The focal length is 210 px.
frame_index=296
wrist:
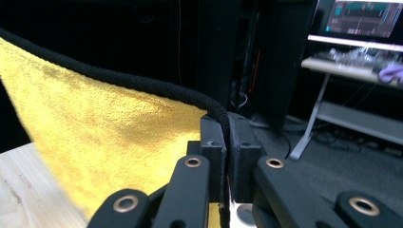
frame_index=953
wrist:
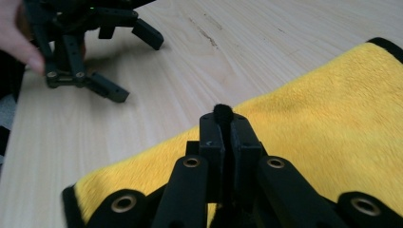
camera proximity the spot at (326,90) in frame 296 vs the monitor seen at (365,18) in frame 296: The monitor seen at (365,18) in frame 296.
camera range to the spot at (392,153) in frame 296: 1.77 m.
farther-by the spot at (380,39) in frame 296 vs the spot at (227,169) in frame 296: 1.30 m.
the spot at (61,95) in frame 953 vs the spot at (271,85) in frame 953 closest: The spot at (271,85) in frame 953.
